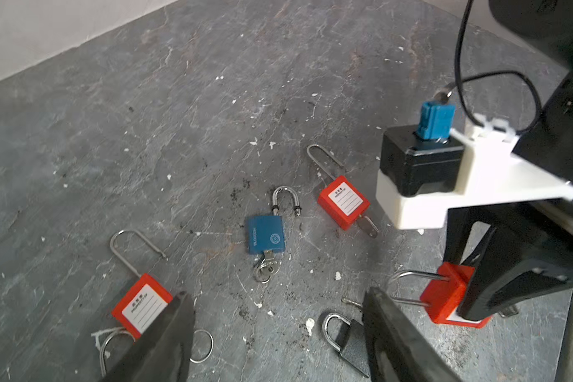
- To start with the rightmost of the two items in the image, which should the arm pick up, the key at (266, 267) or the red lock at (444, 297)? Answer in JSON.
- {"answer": "the red lock"}
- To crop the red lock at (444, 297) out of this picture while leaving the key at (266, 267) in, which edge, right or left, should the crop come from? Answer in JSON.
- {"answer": "right"}
